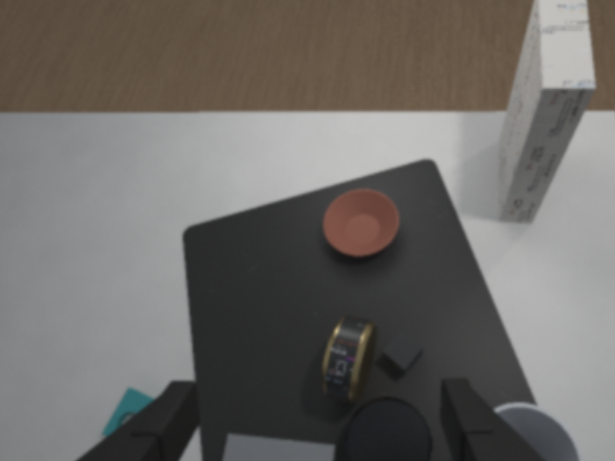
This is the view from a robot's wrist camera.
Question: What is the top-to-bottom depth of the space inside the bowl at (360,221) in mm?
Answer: 21

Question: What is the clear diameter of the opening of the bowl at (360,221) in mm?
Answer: 88

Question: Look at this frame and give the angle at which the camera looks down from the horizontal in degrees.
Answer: 59

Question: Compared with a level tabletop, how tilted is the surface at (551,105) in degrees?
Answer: 90

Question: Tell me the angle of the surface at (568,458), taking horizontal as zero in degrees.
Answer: 82

